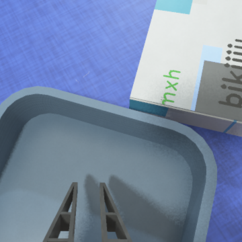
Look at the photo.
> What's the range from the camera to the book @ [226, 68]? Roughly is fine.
about 189 millimeters
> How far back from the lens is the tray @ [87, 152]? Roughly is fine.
about 186 millimeters
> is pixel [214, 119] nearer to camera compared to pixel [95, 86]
yes
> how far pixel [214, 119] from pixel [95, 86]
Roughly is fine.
about 87 millimeters
